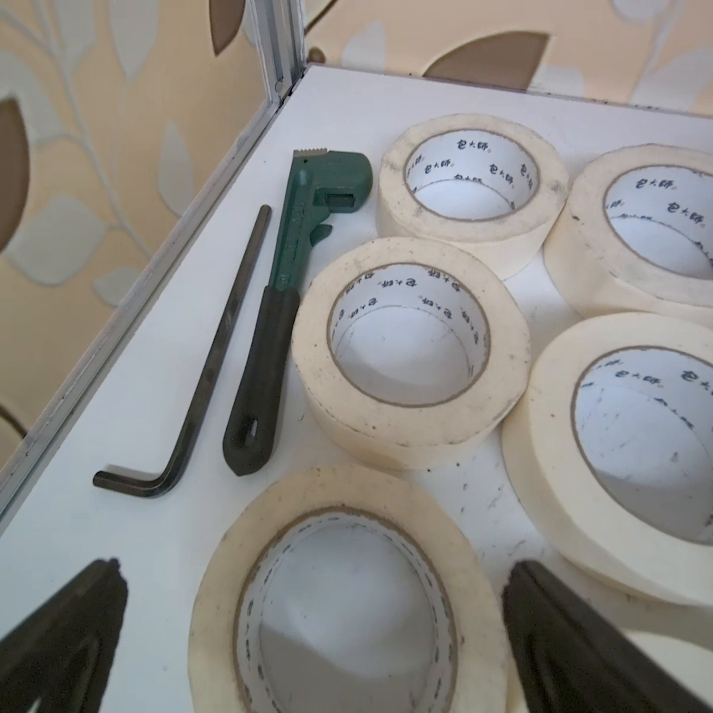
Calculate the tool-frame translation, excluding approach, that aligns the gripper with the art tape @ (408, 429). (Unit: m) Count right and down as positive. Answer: +0.042, +0.020
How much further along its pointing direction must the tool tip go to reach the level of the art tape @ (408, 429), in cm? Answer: 8.3
